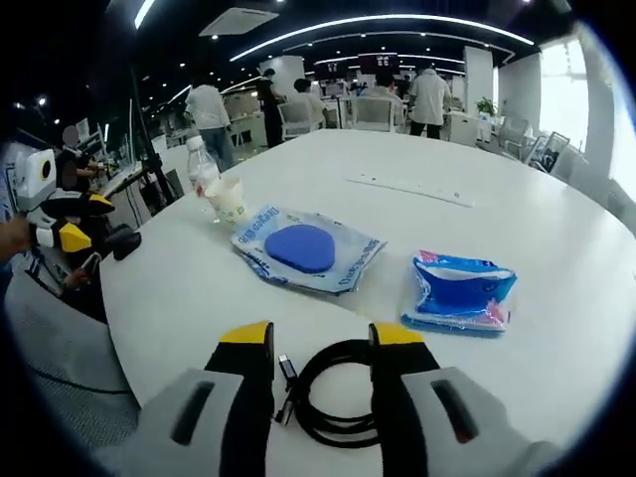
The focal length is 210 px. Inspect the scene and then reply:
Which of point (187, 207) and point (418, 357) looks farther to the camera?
point (187, 207)

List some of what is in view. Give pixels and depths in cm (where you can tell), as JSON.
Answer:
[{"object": "white bench", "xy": [556, 248]}, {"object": "coiled black cable", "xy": [333, 393]}, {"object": "paper cup", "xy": [227, 199], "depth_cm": 31.3}, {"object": "small blue wrapper", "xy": [459, 291], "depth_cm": 17.5}]

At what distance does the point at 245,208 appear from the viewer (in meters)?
0.36

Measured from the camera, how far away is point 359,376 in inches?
6.12

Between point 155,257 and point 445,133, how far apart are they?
10.105 ft

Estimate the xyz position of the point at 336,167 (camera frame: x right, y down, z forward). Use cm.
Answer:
(4.1, -18.4, 54.7)

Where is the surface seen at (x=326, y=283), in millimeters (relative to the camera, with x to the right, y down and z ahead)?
(6, 55, 232)

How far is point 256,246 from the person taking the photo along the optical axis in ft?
0.99

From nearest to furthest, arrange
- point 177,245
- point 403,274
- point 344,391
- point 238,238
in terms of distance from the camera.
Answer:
point 344,391 → point 403,274 → point 238,238 → point 177,245

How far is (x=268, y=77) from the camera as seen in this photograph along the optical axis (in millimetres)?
2696

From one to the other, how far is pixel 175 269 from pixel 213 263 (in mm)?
81

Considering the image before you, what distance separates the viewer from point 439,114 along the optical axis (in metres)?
1.91

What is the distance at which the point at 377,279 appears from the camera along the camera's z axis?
0.799 ft

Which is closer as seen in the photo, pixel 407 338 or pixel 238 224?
pixel 407 338

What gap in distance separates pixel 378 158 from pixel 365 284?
0.46m

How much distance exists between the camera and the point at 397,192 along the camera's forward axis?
0.41 metres

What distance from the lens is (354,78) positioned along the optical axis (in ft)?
8.52

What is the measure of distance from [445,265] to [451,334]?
7.4 cm
